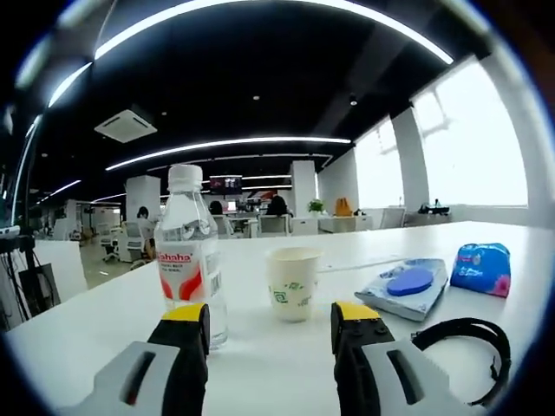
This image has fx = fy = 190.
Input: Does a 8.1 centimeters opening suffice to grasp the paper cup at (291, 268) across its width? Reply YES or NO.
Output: YES
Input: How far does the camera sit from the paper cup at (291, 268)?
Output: roughly 7.5 inches
